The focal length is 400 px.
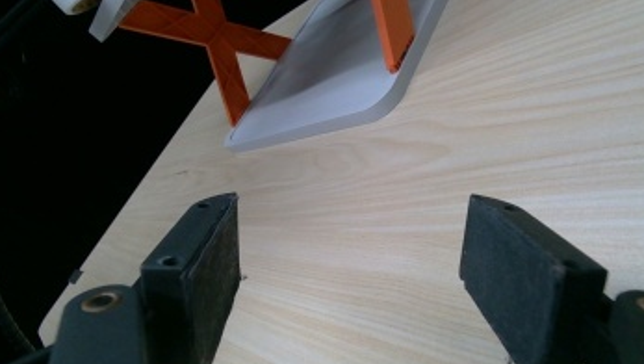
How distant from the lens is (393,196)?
22.2cm

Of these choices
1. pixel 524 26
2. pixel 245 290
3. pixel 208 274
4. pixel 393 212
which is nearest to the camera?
pixel 208 274

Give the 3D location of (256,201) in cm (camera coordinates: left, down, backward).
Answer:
(5.4, 1.6, -33.3)

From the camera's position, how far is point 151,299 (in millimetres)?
68

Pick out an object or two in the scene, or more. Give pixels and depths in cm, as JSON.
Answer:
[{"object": "grey base plate", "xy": [336, 72], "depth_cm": 35.4}]

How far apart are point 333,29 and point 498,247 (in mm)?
392

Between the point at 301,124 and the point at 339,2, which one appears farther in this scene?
the point at 339,2

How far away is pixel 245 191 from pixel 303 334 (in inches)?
7.13

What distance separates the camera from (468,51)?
0.259 meters

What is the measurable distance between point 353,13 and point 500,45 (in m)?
0.210

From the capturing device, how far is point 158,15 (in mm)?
405

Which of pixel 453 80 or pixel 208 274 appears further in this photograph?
pixel 453 80

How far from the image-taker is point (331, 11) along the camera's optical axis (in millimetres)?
474

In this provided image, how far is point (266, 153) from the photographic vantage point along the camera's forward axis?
0.380 m

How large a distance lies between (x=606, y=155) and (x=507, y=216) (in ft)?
0.327

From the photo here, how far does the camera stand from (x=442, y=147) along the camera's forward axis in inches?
8.62

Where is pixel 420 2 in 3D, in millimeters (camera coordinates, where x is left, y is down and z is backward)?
(-77, -141, -322)

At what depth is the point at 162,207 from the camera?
0.499 meters
